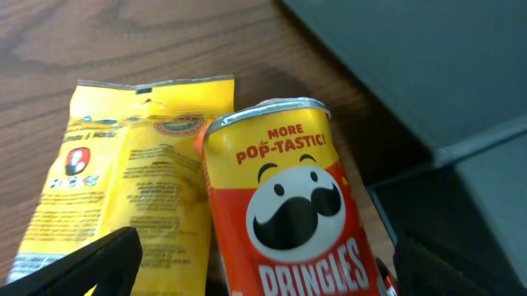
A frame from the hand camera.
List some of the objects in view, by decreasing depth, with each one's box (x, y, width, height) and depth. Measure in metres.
yellow snack packet: [7, 76, 227, 220]; 0.146 m
red Pringles can: [203, 98, 182, 198]; 0.098 m

